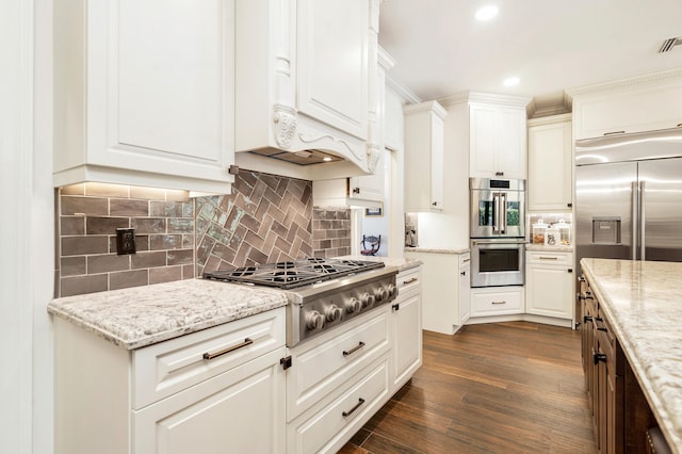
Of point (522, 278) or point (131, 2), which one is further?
point (522, 278)

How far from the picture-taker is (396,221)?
3668 mm

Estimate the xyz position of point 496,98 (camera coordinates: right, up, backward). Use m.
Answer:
(1.89, 1.56, -4.12)

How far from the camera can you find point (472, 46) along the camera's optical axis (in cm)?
301

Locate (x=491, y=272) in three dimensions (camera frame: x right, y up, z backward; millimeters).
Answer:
(1825, -548, -4094)

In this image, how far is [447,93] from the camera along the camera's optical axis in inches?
161

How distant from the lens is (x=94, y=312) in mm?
1094

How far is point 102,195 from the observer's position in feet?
4.68

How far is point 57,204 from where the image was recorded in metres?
1.31

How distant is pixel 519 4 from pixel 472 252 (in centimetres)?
251

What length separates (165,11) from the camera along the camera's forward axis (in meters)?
1.33

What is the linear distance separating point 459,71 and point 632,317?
10.5 feet

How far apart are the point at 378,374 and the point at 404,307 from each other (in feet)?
1.65

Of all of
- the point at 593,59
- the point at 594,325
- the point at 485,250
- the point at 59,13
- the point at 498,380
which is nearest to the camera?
the point at 59,13

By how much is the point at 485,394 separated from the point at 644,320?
1765mm

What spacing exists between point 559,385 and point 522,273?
1.83 m

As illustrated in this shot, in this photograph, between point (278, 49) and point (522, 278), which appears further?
point (522, 278)

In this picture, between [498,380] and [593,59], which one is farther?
[593,59]

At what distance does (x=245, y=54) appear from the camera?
1.60 m

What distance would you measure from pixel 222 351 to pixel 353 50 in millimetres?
1803

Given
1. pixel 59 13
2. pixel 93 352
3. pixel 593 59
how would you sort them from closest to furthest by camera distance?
pixel 93 352 → pixel 59 13 → pixel 593 59

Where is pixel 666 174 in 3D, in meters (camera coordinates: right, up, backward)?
(3.29, 0.53, -3.42)

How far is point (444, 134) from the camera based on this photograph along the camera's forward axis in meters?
4.26
